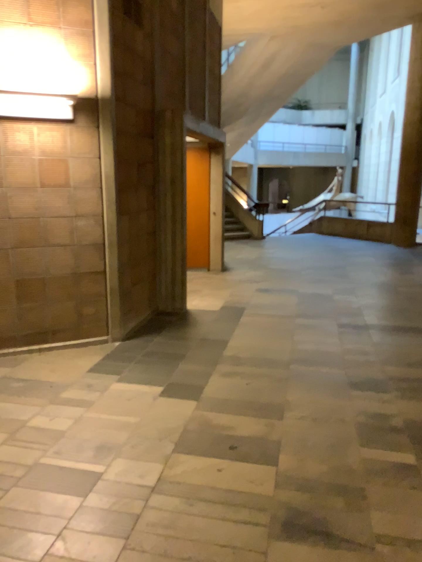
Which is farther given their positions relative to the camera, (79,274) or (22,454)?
(79,274)

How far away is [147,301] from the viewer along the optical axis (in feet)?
16.1

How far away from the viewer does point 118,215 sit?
4289 millimetres

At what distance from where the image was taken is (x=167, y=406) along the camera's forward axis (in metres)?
3.18

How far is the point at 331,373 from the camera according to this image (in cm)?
377

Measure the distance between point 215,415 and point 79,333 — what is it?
5.87 ft

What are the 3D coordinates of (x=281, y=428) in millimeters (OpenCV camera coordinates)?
(452, 973, 2914)

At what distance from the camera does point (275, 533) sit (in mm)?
2051

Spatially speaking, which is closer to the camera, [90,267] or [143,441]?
[143,441]

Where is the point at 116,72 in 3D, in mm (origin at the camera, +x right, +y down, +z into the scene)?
(-819, -1772, 4020)

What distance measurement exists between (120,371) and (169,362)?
0.42 meters

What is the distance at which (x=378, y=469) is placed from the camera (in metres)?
2.50

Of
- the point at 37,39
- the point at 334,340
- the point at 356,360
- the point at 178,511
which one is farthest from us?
the point at 334,340

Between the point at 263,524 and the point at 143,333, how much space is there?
2.73 meters

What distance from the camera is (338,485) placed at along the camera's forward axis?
238cm

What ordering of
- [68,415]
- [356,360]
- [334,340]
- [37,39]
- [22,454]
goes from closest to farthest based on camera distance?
[22,454], [68,415], [37,39], [356,360], [334,340]

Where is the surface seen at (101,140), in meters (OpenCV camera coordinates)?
(-0.96, -1.18, 4.05)

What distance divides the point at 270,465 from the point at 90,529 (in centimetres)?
100

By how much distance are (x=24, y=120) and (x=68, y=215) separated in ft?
2.72

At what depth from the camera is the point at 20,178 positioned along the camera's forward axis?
3.80m

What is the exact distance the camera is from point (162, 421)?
9.77 feet

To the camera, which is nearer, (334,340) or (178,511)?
(178,511)

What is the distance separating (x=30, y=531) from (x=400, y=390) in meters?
2.66
